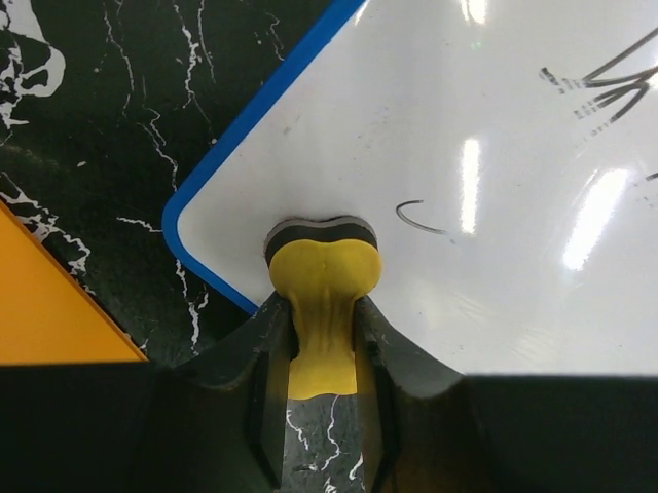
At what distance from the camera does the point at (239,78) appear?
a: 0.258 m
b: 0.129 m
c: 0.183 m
c
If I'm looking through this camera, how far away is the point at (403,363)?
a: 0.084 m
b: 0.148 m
a
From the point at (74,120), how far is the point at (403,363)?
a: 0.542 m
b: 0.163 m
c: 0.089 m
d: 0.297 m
b
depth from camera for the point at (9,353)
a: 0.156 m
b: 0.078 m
a
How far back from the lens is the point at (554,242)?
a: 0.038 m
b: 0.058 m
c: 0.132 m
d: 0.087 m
c
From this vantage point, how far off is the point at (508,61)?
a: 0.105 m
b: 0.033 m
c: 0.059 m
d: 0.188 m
a
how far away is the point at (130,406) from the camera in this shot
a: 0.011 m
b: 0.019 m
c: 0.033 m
c
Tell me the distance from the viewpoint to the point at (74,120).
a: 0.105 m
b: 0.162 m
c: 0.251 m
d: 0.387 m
b
